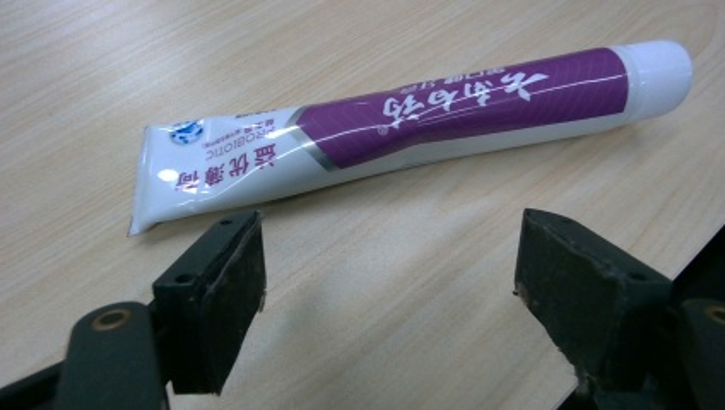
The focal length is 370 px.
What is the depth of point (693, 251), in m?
0.125
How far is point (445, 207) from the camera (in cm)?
13.7
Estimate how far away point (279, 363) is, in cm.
11.6
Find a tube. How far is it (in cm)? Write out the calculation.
Location: (411, 128)
Edge pixels: (137, 182), (689, 59)
Span in the image = √((689 − 137)² + (182 − 59)²) = 566 px
Physical span ≈ 19.8 cm
Depth = focal length × physical span / span in the image = 370 × 19.8 / 566 = 12.9 cm
